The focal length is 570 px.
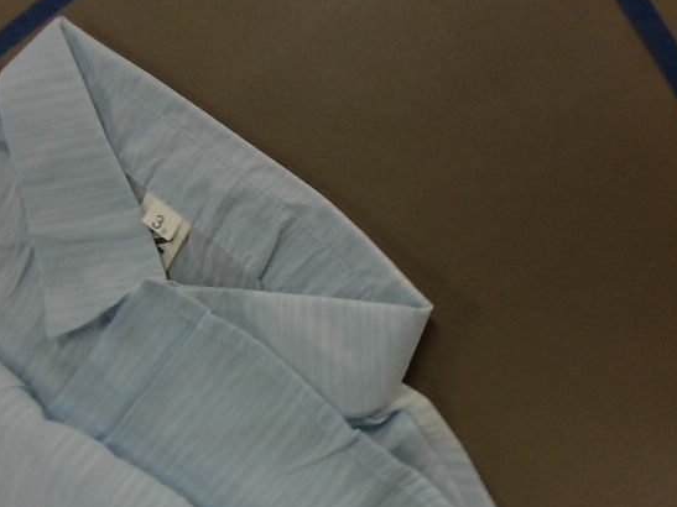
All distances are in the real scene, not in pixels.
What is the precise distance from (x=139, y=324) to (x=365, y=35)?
5.91 inches

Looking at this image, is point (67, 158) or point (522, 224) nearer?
point (522, 224)

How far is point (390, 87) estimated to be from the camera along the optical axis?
228 mm

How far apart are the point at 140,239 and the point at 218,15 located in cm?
9.9

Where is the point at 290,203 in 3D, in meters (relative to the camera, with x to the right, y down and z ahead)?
(-0.020, -0.020, 0.232)

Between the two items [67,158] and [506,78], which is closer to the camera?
[506,78]

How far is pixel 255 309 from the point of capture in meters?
0.230

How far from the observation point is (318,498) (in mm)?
223

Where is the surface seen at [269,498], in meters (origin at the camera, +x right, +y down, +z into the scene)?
(-0.028, 0.098, 0.227)

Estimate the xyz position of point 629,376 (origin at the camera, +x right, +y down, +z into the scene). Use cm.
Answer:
(10.9, 4.6, 21.5)

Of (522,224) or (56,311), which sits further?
(56,311)

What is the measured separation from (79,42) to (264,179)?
0.331ft

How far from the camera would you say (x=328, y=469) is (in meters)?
0.224

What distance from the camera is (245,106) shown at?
0.237 meters

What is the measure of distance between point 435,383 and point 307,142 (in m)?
0.110

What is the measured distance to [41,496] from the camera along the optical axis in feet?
0.778

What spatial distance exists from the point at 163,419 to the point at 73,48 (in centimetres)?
16.2

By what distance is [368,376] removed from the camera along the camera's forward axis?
0.729ft

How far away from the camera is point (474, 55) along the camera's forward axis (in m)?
0.223

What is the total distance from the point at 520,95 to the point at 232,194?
12.0 cm

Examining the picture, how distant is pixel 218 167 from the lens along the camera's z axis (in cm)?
23.7
